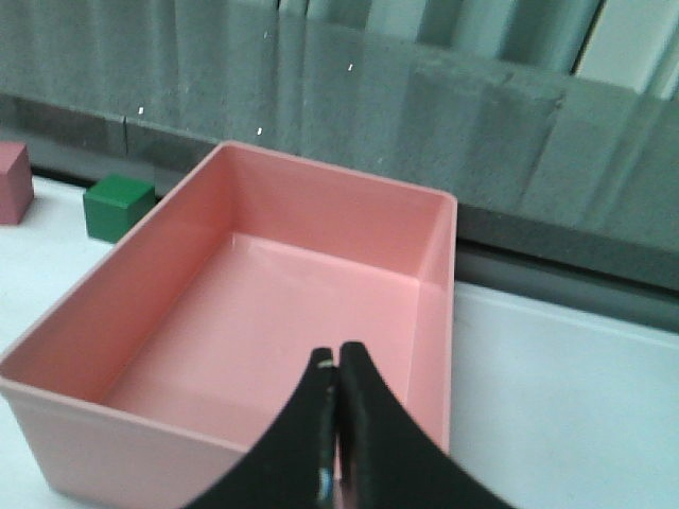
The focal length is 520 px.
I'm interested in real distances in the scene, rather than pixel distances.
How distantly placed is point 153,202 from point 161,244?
0.136m

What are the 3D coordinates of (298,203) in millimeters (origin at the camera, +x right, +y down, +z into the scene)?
(-39, -40, 538)

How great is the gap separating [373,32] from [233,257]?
0.701 metres

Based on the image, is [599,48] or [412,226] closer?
[412,226]

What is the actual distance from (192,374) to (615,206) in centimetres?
46.9

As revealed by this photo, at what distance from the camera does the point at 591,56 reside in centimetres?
101.7

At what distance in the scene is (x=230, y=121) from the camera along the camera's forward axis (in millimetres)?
590

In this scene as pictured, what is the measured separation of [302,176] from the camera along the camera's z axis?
0.522m

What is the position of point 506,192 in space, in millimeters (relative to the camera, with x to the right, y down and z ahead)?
(182, -53, 558)

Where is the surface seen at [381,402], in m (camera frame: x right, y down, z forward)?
(0.008, 0.027, 0.088)

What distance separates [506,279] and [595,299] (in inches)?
3.66

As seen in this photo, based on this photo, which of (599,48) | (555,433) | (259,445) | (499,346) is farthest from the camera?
(599,48)

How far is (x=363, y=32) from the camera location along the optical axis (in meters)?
1.016

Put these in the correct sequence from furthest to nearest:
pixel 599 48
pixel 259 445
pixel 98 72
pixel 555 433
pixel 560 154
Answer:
pixel 599 48 > pixel 560 154 > pixel 98 72 > pixel 555 433 > pixel 259 445

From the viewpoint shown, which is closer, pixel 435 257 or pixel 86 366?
pixel 86 366

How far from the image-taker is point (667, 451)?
42.8 centimetres

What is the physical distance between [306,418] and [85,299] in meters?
0.298

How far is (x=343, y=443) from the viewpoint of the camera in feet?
0.314

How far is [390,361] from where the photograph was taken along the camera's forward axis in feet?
1.492

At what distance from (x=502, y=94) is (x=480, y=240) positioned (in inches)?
15.88

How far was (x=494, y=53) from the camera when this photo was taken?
1.007 meters

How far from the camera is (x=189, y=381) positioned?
0.402 m

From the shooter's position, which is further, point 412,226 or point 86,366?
point 412,226
